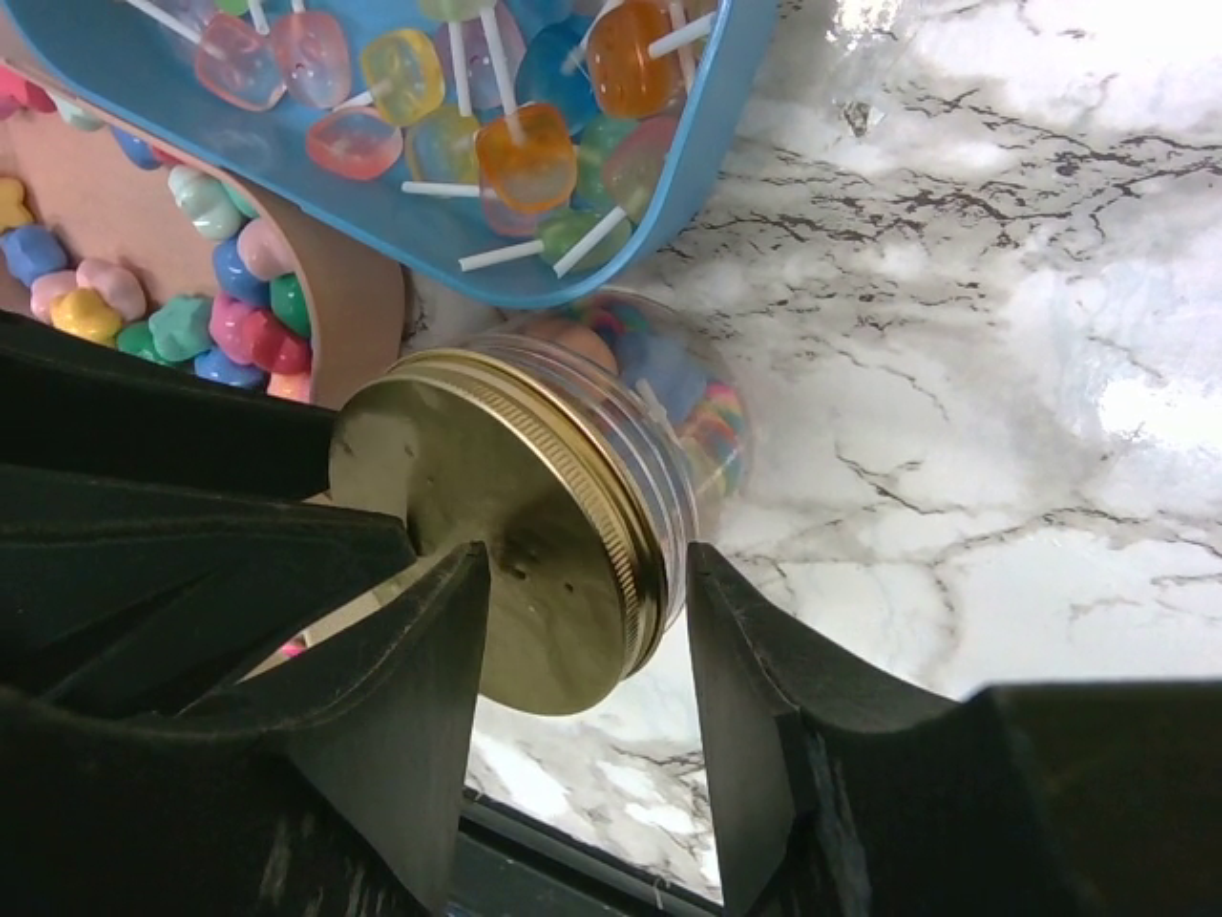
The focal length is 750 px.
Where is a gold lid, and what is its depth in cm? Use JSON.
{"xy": [455, 444], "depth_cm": 14.2}
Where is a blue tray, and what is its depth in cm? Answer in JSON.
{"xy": [107, 52], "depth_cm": 19.4}
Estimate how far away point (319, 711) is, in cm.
7.1
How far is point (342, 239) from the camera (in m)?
0.193
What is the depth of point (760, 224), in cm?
17.4
